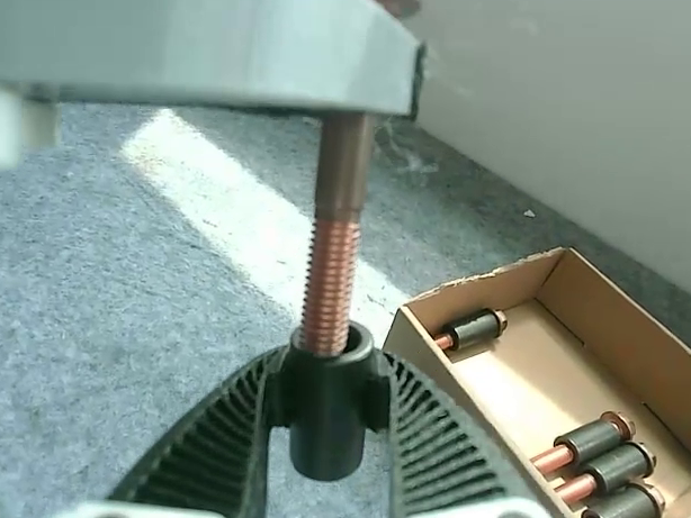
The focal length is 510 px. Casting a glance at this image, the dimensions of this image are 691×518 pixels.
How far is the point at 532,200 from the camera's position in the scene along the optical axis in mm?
492

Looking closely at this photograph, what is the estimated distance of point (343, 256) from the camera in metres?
0.111

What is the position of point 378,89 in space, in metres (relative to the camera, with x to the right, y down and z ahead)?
(0.006, -0.031, 0.093)

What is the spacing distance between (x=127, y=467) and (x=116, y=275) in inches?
4.93

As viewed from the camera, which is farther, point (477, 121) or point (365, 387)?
point (477, 121)

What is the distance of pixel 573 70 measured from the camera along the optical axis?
0.429 meters

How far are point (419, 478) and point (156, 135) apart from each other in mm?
418

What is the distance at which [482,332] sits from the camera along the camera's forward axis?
324 mm

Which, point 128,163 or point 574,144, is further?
point 574,144

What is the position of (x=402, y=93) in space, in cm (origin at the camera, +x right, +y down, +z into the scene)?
(1.1, -3.3, 10.3)

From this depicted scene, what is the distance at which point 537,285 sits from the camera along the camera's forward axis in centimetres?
35.8

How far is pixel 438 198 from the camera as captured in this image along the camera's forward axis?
18.09 inches

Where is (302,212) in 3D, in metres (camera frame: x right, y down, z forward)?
(-0.034, -0.037, 0.402)

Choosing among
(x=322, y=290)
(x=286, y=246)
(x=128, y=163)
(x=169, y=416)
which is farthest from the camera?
(x=128, y=163)

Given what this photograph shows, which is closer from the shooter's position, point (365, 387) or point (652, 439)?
point (365, 387)

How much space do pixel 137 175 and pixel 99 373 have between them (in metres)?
0.179

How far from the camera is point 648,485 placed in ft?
0.860

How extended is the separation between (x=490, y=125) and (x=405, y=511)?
47.4cm

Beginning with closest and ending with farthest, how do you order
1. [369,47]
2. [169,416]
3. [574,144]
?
[369,47], [169,416], [574,144]

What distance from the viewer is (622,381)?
32.9cm

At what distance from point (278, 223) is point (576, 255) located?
215mm

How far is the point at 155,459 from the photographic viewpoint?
0.086m
